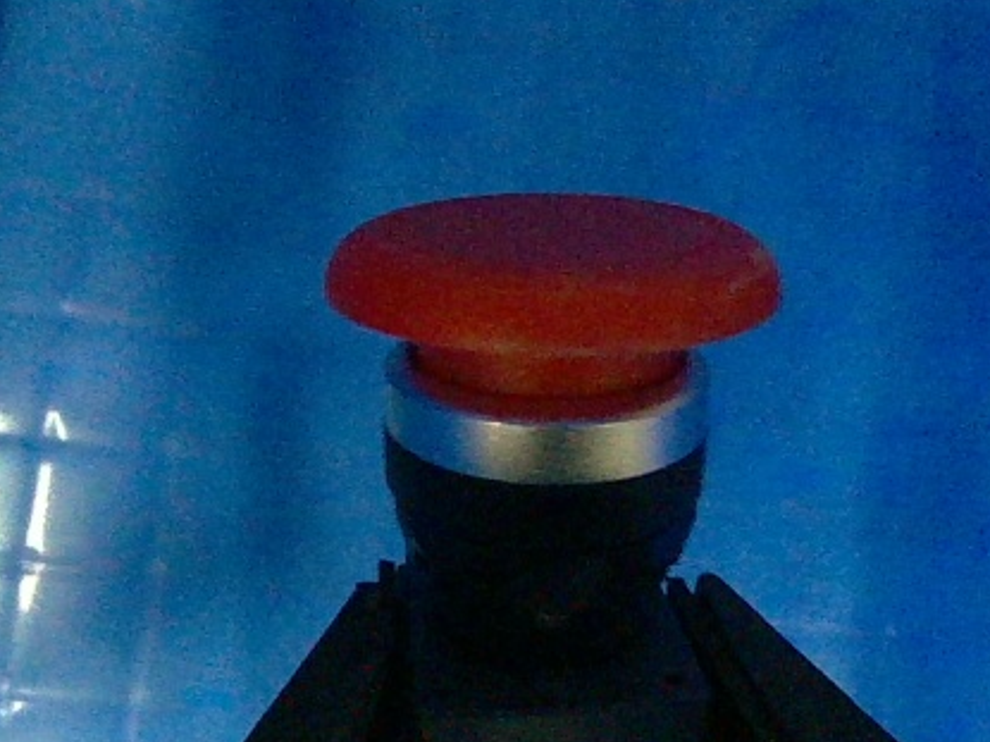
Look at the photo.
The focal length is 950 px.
Please estimate the real-world length of the red button, taking its longest visible dimension. Use m. 0.037
